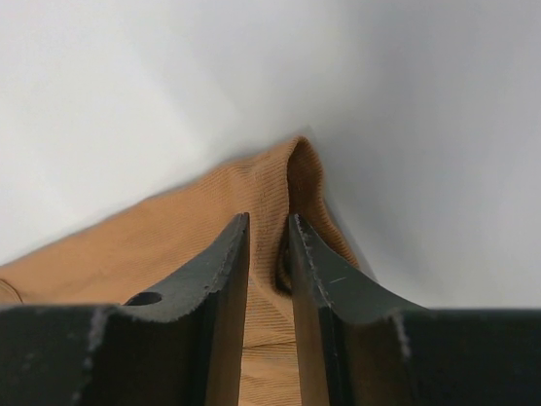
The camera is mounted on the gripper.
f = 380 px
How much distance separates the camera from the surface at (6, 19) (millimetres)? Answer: around 282 millimetres
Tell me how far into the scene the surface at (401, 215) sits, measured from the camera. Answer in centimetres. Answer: around 16.7 centimetres
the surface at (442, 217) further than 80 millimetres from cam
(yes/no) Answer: yes
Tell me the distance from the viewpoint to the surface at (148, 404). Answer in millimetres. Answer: around 47 millimetres
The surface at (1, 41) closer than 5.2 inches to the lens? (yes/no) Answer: no
